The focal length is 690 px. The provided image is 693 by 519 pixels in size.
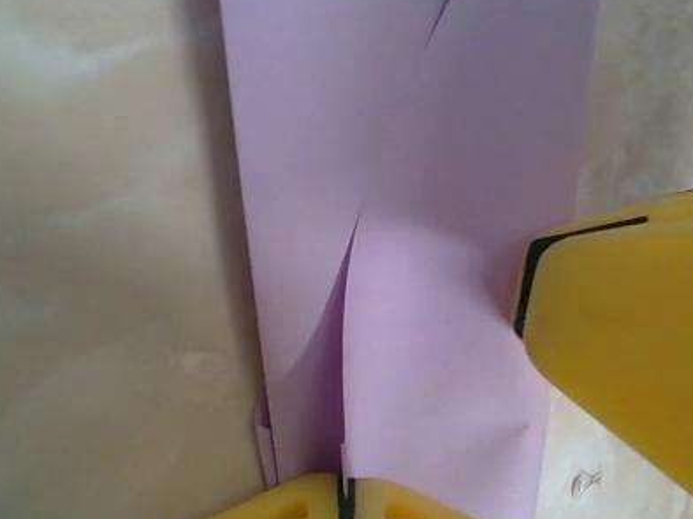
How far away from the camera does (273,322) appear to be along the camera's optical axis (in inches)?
3.31

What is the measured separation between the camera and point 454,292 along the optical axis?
105mm

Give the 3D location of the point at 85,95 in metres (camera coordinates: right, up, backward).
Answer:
(-0.025, 0.016, -0.065)

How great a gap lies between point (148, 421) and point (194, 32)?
42mm

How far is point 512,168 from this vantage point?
11.2 cm

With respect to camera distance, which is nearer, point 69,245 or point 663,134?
point 69,245

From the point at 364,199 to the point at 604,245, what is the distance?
31 millimetres

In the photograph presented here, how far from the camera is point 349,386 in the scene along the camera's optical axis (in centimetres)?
9.3

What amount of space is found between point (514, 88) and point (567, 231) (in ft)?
0.097

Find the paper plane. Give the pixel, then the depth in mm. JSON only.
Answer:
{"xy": [389, 189], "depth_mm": 93}

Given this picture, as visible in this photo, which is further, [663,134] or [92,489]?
[663,134]

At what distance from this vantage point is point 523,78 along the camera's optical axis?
0.363 feet

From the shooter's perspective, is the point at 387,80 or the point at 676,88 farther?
the point at 676,88

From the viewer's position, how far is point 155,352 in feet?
0.245

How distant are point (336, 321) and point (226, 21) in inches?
1.53

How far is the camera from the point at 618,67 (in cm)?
13.6

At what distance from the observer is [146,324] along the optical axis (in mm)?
73

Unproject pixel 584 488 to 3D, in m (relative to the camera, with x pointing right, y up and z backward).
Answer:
(0.053, -0.051, -0.153)
